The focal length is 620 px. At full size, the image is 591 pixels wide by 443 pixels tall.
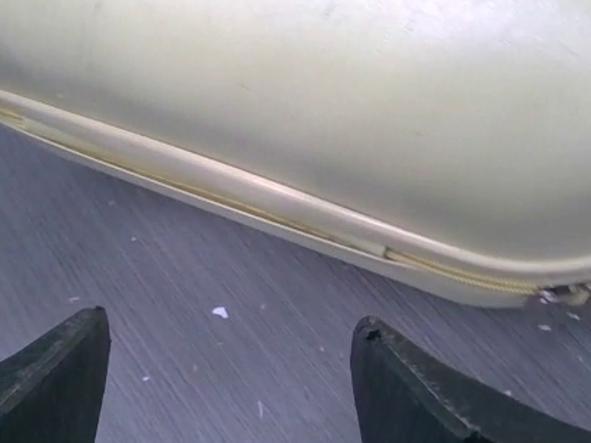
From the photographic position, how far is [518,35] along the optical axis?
162 mm

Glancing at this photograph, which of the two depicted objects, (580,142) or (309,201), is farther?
(309,201)

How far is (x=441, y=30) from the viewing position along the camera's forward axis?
16.8 cm

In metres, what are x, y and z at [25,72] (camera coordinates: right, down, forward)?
(-0.106, -0.058, 0.237)

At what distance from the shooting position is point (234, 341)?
37.8 centimetres

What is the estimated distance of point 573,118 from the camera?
16.7 centimetres

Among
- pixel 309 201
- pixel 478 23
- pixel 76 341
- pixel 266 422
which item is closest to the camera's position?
pixel 76 341

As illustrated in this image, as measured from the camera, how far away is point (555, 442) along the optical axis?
7.5 centimetres

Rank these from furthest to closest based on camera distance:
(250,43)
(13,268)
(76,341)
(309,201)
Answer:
1. (13,268)
2. (309,201)
3. (250,43)
4. (76,341)

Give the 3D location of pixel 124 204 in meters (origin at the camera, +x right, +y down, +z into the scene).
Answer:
(-0.121, -0.012, 0.427)

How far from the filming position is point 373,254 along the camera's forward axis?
25.1 centimetres

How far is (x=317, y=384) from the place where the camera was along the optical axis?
359mm

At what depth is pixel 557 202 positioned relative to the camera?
0.184m

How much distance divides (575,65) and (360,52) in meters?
0.054

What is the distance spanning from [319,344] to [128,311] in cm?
12.8

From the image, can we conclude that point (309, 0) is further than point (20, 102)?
No

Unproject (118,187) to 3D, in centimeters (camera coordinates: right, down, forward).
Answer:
(-12.6, -2.4, 43.2)

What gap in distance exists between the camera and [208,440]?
35.9 cm

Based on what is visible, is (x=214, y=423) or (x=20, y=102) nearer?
(x=20, y=102)

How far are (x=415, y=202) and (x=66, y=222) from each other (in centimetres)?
30.5

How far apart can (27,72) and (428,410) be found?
209mm

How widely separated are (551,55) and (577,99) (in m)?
0.013

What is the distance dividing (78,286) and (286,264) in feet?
0.478
